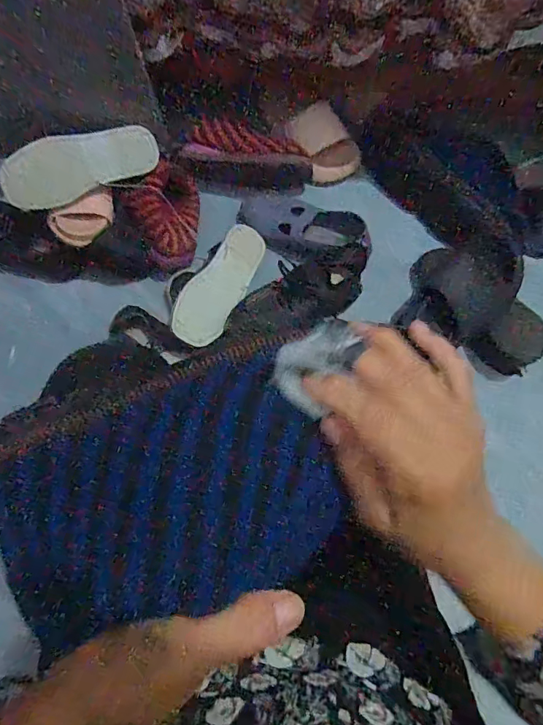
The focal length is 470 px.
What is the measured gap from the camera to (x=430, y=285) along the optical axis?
0.800 metres

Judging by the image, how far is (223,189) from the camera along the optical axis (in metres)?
0.786

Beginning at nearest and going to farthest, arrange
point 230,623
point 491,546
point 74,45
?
point 230,623 < point 491,546 < point 74,45

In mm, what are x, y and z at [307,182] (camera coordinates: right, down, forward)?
(64, -320, 828)

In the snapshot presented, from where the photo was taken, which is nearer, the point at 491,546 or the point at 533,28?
the point at 491,546

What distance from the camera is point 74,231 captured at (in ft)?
2.312

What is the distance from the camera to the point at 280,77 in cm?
72.3

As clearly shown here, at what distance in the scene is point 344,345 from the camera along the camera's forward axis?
0.237 meters

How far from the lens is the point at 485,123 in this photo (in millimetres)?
772

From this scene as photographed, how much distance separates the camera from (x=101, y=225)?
71.2 centimetres

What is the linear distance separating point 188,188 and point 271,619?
691mm

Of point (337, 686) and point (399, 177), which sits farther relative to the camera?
point (399, 177)

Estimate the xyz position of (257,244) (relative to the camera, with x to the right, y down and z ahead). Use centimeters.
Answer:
(-2.2, -19.2, 75.8)

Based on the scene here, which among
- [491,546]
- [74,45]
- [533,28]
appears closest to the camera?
[491,546]

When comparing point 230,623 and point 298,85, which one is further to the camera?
point 298,85

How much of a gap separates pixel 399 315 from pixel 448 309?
82 millimetres

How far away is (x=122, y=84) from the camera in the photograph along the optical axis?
65.9 centimetres

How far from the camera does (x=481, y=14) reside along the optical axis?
70.9cm

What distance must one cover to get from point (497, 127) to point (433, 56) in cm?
15.6

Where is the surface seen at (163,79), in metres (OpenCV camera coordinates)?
(-0.155, -0.408, 0.671)

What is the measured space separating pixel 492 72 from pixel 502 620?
80.4 cm

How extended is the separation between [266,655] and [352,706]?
0.056 meters

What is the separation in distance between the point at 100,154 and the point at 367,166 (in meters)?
0.445
